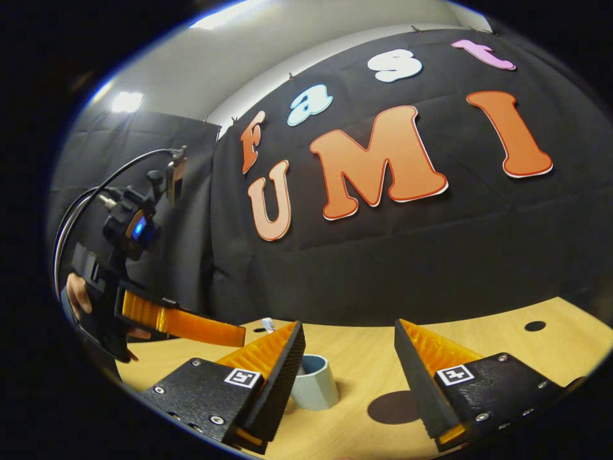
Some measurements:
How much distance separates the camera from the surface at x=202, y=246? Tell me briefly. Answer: 100.9 centimeters from the camera.
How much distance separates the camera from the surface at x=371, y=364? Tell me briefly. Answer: 29.8 centimeters from the camera.
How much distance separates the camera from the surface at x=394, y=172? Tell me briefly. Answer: 45.1 centimeters from the camera.
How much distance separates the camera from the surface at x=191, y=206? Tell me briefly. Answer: 102.2 centimeters from the camera.
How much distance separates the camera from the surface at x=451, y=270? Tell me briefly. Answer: 37.9 centimeters from the camera.
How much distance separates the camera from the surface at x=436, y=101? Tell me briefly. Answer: 35.0 centimeters from the camera.
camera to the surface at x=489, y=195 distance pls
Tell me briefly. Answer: Close to 30.5 centimeters.
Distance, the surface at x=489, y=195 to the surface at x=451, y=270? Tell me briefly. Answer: I'd say 22.2 centimeters.
